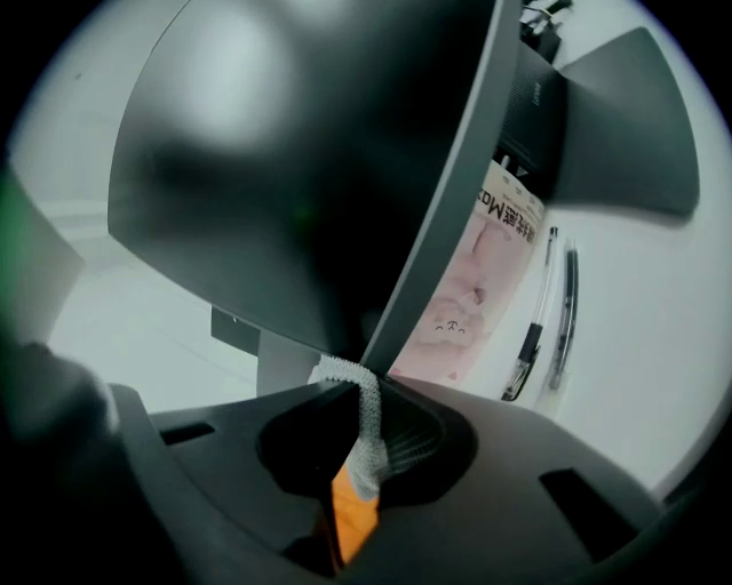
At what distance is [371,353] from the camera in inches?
3.97

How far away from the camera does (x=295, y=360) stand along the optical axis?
23.3 cm

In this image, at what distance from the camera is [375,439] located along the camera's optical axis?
0.290 feet

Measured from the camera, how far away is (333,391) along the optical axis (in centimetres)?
8.4

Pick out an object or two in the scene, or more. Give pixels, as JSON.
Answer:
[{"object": "pink wipes packet", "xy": [480, 287]}, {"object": "cloth", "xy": [364, 440]}]

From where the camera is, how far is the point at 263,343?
230mm

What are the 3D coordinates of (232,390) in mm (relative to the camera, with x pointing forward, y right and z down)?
(494, -514, 372)

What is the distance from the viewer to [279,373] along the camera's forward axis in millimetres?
243

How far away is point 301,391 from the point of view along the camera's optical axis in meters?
0.08

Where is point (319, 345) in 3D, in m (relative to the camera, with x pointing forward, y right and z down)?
(0.103, -0.032, 0.034)

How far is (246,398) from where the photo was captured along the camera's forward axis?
19.51 inches
